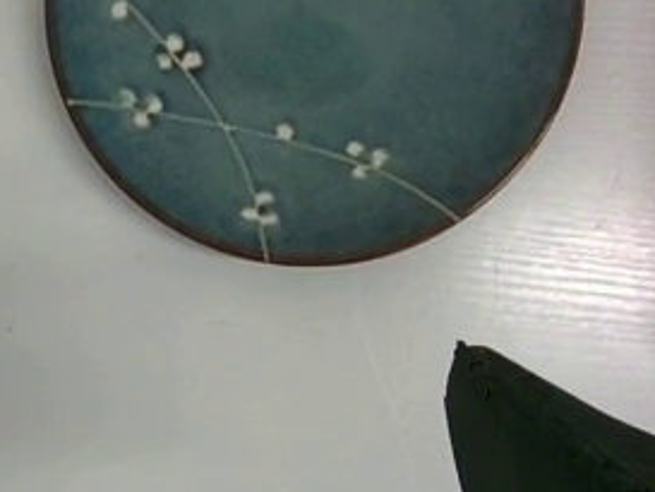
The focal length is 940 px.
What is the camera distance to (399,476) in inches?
15.70

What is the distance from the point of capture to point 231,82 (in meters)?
0.389

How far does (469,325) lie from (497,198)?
0.054m

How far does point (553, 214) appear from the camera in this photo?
401 mm

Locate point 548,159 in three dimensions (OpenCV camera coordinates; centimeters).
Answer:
(9.0, -3.6, 40.2)

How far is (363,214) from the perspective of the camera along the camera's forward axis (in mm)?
385

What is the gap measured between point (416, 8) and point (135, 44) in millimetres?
116

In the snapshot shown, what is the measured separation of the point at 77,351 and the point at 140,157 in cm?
8.9

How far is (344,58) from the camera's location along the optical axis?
1.284 ft

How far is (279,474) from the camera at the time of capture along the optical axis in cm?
39.7

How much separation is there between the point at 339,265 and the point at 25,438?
15.4cm

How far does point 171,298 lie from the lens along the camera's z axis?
0.396m

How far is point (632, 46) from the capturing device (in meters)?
0.403

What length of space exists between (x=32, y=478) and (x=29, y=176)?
0.130 meters

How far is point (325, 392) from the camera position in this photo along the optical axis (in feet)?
1.307

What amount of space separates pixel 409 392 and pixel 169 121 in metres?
0.151

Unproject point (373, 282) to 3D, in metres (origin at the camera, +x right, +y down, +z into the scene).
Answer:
(0.018, 0.015, 0.399)

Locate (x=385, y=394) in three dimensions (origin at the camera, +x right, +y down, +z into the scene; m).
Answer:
(0.023, 0.062, 0.399)
